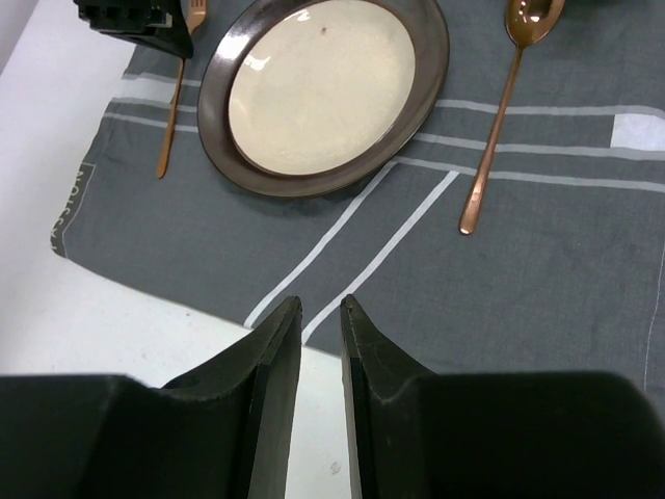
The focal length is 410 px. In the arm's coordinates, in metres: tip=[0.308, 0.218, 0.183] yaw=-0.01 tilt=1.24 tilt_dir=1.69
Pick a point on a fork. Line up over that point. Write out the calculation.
Fork: pixel (194, 23)
Spot straight below the gripper: (403, 349)
Gap right in the image ≈ -0.189 m
Gap up in the image ≈ 0.336 m
Image right, in the arm's axes = (cos(yaw), sin(yaw)) = (cos(-0.01), sin(-0.01)) = (1.000, -0.010)
Image up, in the arm's axes = (-sin(yaw), cos(yaw)) = (0.010, 1.000)
Move = gap right · image right + gap up · image up = -0.189 · (1.000, -0.010) + 0.336 · (0.010, 1.000) = (-0.186, 0.338) m
Target = tip + move = (0.308, 0.218) + (-0.186, 0.338) = (0.122, 0.556) m
Length of the move = √((-0.186)² + 0.338²) = 0.386 m
Lined up already (within 0.02 m)? 0.386 ≥ 0.02, so no
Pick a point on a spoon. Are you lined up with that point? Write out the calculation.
Spoon: pixel (532, 20)
Spot straight below the gripper: (403, 349)
Gap right in the image ≈ 0.116 m
Gap up in the image ≈ 0.226 m
Image right, in the arm's axes = (cos(yaw), sin(yaw)) = (cos(-0.01), sin(-0.01)) = (1.000, -0.010)
Image up, in the arm's axes = (-sin(yaw), cos(yaw)) = (0.010, 1.000)
Move = gap right · image right + gap up · image up = 0.116 · (1.000, -0.010) + 0.226 · (0.010, 1.000) = (0.118, 0.225) m
Target = tip + move = (0.308, 0.218) + (0.118, 0.225) = (0.426, 0.443) m
Length of the move = √(0.118² + 0.225²) = 0.254 m
Lined up (within 0.02 m)? 0.254 ≥ 0.02, so no
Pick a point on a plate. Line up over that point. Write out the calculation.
Plate: pixel (336, 80)
Spot straight below the gripper: (403, 349)
Gap right in the image ≈ -0.039 m
Gap up in the image ≈ 0.226 m
Image right, in the arm's axes = (cos(yaw), sin(yaw)) = (cos(-0.01), sin(-0.01)) = (1.000, -0.010)
Image up, in the arm's axes = (-sin(yaw), cos(yaw)) = (0.010, 1.000)
Move = gap right · image right + gap up · image up = -0.039 · (1.000, -0.010) + 0.226 · (0.010, 1.000) = (-0.037, 0.226) m
Target = tip + move = (0.308, 0.218) + (-0.037, 0.226) = (0.271, 0.444) m
Length of the move = √((-0.037)² + 0.226²) = 0.229 m
Lined up already (within 0.02 m)? 0.229 ≥ 0.02, so no
